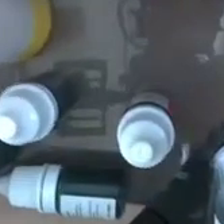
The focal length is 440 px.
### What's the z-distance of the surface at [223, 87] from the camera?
6.6 in.

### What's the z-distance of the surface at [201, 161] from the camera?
4.0 in.

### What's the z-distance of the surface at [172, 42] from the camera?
6.6 in.

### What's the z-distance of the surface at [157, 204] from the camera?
3.1 in.

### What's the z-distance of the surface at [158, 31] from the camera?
6.6 in.

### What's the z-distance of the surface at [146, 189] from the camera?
7.1 in.

